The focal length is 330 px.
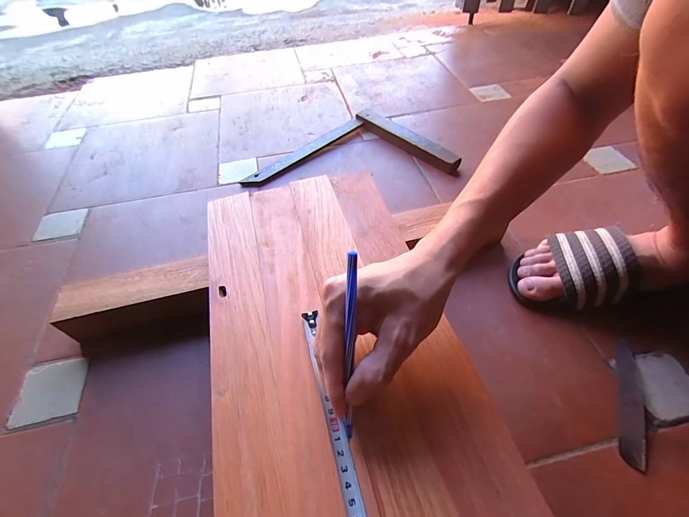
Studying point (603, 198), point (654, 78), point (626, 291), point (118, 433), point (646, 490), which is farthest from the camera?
point (603, 198)

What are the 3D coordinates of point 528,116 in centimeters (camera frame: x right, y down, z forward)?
(16.8, -13.0, 30.5)

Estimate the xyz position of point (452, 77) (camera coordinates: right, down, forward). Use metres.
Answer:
(0.284, -0.476, 0.878)

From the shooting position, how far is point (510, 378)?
382 millimetres

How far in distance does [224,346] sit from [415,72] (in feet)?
2.866

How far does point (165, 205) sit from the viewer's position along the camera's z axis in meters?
0.599

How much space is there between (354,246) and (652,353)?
373 mm

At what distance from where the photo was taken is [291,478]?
0.783 ft

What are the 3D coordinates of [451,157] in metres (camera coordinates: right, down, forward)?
(0.195, -0.184, 0.608)

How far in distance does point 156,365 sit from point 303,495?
0.269 meters

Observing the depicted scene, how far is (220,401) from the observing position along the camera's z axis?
0.274m

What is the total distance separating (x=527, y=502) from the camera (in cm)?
22.4

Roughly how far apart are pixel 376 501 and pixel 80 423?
1.144 ft

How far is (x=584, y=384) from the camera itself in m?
0.370

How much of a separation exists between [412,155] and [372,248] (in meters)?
0.354

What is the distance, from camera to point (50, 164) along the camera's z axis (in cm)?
69.5

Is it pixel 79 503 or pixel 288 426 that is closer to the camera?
pixel 288 426

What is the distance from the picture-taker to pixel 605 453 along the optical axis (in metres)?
0.331

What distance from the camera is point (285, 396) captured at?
0.890ft

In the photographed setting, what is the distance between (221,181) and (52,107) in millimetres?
587

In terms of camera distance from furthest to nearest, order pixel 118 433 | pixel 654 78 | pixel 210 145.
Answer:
1. pixel 210 145
2. pixel 118 433
3. pixel 654 78

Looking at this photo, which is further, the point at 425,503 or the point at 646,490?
the point at 646,490
